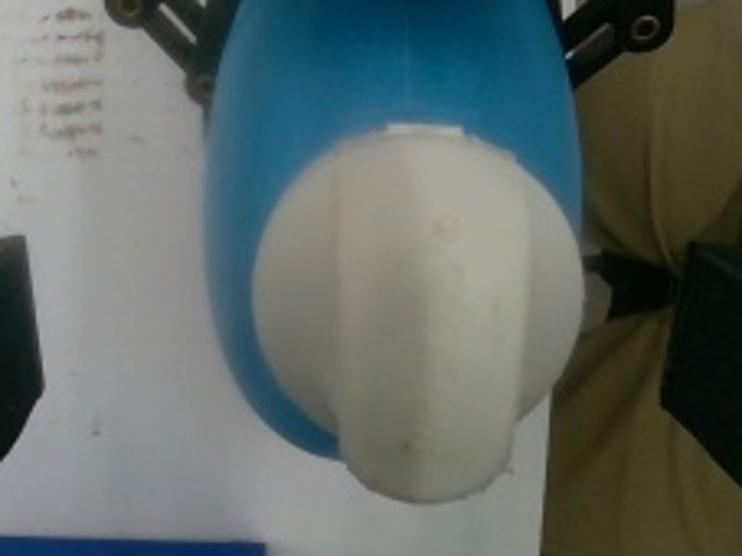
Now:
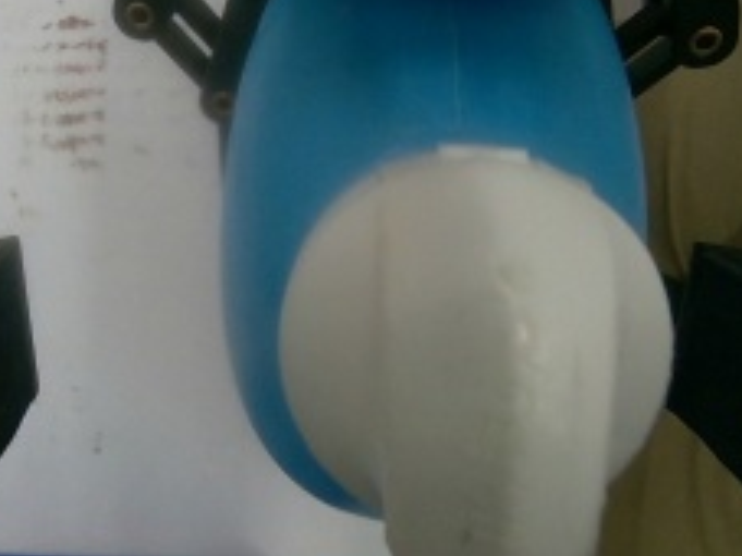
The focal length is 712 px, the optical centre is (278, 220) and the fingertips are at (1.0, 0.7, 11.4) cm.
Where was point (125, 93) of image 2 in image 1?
[122, 83]
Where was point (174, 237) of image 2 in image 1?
[170, 224]
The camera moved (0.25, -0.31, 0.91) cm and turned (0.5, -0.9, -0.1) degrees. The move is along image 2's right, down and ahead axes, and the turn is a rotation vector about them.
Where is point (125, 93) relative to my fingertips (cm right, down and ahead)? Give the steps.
Match in image 1: (122, 83)
Lens distortion: small
Corrected for the turn = (122, 83) rotated by (-0.5, 0.9, 0.1) degrees = (134, 90)
Disparity in x = 134 − 125 = 9 px, too small to triangulate
Estimated depth ≈ 33.3 cm
Right of the camera = (x − centre x) × depth ÷ focal length = (125 − 278) × 33.3 ÷ 712 = -7.2 cm
Down from the camera = (y − centre y) × depth ÷ focal length = (93 − 220) × 33.3 ÷ 712 = -5.9 cm
Offset = (right, down, depth) − fingertips = (-7.2, -5.9, 33.3) − (1.0, 0.7, 11.4) = (-8.2, -6.6, 21.9) cm
Between the fingers? no
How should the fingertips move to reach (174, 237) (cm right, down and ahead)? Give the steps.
Match in image 1: (170, 224)
Lens distortion: small
Corrected for the turn = (170, 224) rotated by (-0.5, 0.9, 0.1) degrees = (181, 230)
Disparity in x = 181 − 174 = 7 px, too small to triangulate
Estimated depth ≈ 33.5 cm
Right of the camera = (x − centre x) × depth ÷ focal length = (174 − 278) × 33.5 ÷ 712 = -4.9 cm
Down from the camera = (y − centre y) × depth ÷ focal length = (237 − 220) × 33.5 ÷ 712 = 0.8 cm
Offset = (right, down, depth) − fingertips = (-4.9, 0.8, 33.5) − (1.0, 0.7, 11.4) = (-5.9, 0.1, 22.1) cm
Between the fingers? no
